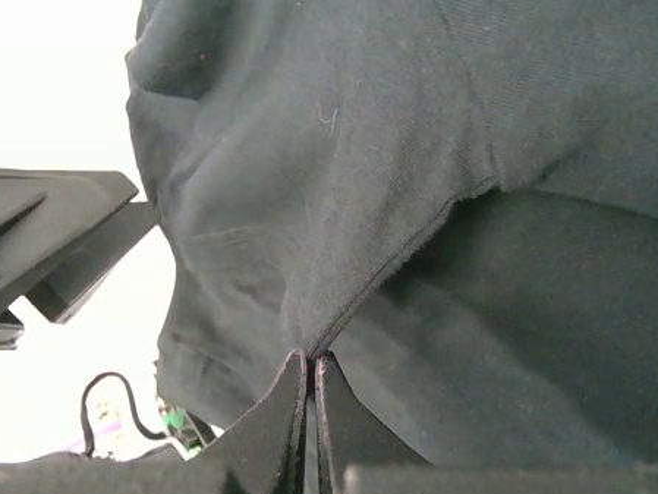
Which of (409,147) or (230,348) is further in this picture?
(230,348)

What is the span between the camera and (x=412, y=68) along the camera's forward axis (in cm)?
14.3

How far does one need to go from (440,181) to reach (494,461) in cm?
8.6

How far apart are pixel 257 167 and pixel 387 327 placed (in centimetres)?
7.6

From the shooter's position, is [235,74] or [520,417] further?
[235,74]

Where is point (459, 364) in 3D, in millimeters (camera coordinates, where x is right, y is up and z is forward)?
(39, -35, 169)

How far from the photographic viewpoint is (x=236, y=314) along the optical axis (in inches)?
11.18

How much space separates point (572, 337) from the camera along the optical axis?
0.444ft

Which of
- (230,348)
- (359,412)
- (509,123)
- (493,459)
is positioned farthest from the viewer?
(230,348)

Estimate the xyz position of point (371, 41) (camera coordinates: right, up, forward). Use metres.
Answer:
(0.011, 0.053, 0.154)

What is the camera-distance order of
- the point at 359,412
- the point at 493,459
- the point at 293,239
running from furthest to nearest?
the point at 293,239 → the point at 493,459 → the point at 359,412

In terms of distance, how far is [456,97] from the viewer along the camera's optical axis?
13.5 centimetres

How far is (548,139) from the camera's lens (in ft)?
0.39

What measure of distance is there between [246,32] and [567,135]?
0.13 meters

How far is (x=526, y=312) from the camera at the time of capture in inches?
5.67

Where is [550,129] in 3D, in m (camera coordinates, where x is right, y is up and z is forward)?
(0.044, 0.023, 0.117)

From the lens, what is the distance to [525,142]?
122 millimetres

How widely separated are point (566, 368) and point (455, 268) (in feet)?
0.13

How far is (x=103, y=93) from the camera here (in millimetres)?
395

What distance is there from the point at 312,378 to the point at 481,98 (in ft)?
0.23

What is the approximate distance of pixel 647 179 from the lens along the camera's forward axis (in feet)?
0.35

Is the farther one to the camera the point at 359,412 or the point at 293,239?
the point at 293,239

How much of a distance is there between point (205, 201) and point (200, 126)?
34 millimetres
